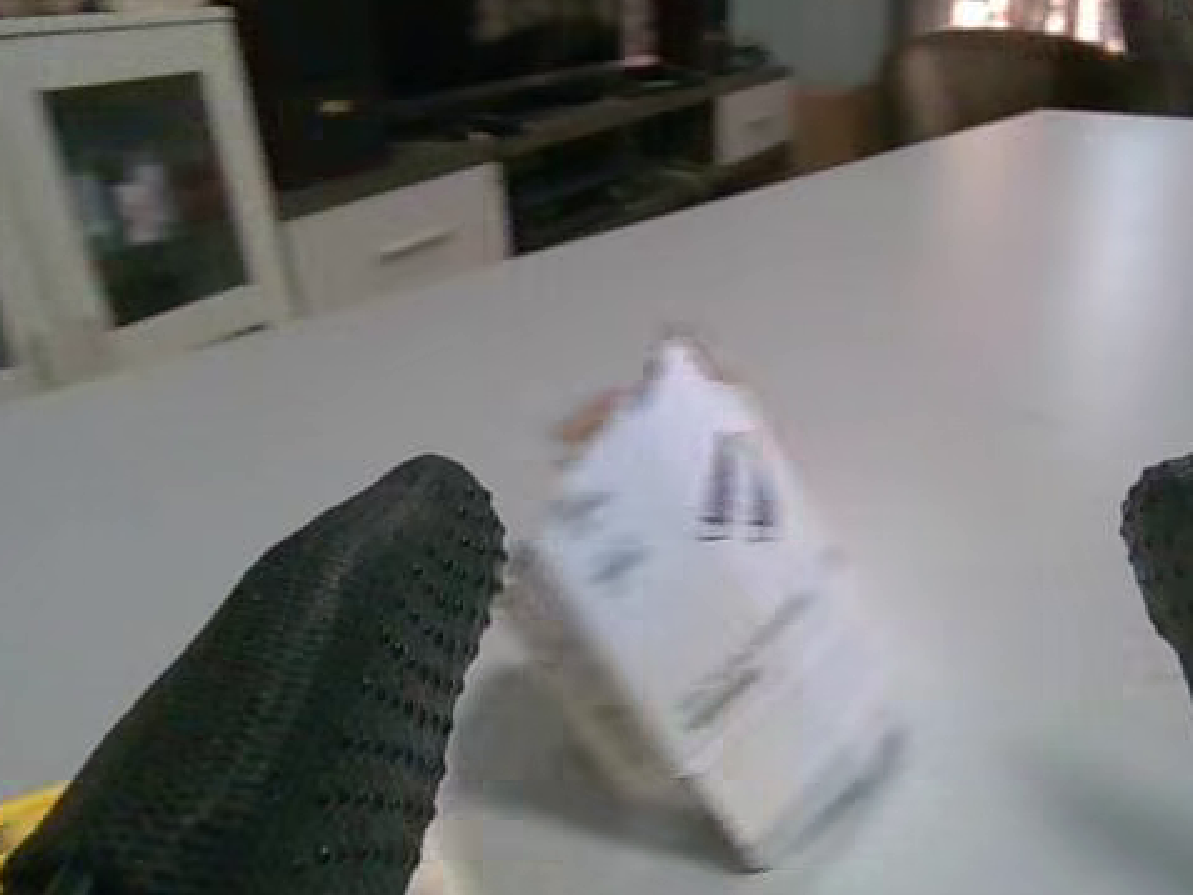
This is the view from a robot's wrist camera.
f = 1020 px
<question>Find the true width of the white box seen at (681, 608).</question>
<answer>Approximately 3.4 inches</answer>
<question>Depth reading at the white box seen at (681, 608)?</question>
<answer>Approximately 9.7 inches</answer>
